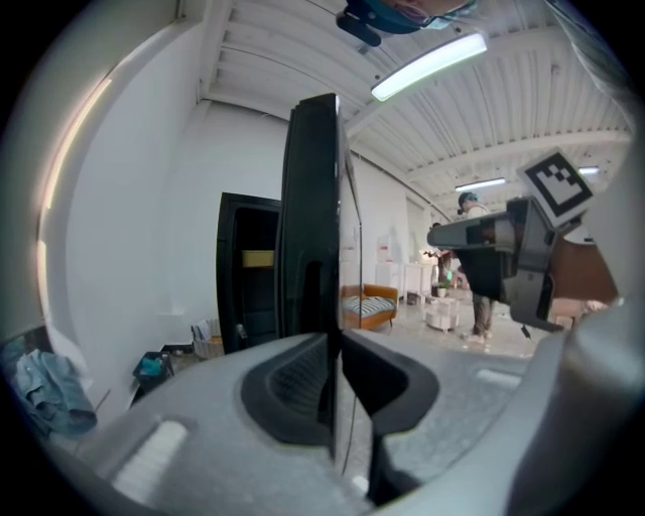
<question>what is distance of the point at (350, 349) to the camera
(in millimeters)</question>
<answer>Approximately 97 millimeters.</answer>
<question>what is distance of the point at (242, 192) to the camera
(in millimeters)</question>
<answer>Approximately 1385 millimeters.</answer>
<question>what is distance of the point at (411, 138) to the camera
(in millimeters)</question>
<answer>Approximately 1927 millimeters.</answer>
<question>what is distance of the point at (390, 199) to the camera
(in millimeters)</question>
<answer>Approximately 2824 millimeters.</answer>
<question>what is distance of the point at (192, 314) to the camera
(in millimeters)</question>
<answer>Approximately 1115 millimeters.</answer>
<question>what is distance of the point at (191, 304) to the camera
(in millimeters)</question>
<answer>Approximately 1117 millimeters.</answer>
